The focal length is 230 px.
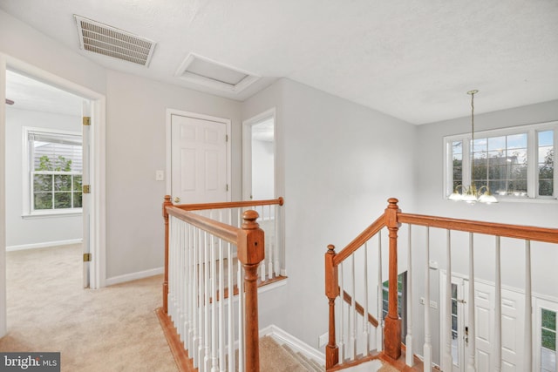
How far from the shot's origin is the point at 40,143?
4113mm

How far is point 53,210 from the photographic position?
4238 millimetres

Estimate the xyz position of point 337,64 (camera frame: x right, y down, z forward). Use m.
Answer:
(0.64, -1.33, 2.53)

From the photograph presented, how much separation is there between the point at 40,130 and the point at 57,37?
9.74ft

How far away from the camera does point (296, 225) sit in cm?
287

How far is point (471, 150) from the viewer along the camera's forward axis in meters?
4.50

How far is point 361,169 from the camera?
3.85 m

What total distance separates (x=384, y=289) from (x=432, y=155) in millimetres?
2987

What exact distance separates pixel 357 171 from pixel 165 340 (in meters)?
3.24

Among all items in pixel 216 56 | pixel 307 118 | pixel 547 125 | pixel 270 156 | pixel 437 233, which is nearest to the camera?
pixel 216 56

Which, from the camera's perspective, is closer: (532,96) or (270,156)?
(532,96)

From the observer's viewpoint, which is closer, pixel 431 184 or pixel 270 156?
pixel 431 184

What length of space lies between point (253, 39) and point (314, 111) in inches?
50.6

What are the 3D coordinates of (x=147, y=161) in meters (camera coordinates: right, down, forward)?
(-1.60, -0.30, 2.84)

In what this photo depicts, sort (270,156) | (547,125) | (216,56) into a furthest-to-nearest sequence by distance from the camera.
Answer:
(270,156) > (547,125) > (216,56)

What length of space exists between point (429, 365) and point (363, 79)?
2845 millimetres

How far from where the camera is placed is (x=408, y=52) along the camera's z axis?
7.59 ft

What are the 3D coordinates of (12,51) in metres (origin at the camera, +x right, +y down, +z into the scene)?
(-2.03, -1.02, 1.78)

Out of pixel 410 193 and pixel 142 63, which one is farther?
pixel 410 193

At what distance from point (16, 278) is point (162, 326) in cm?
237

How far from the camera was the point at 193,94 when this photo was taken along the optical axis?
3.15 m

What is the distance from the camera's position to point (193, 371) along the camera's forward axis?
1408mm

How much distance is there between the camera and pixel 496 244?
111cm
